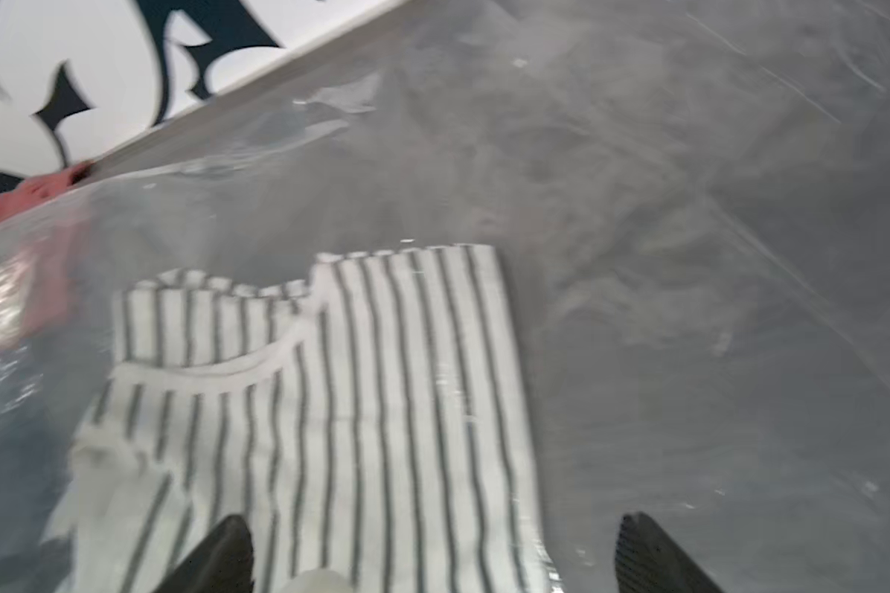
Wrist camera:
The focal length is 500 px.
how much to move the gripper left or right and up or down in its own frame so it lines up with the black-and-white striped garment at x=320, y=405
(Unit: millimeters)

left by 86 mm and down by 140 mm

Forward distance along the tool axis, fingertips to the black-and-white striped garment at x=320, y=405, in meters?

0.186 m

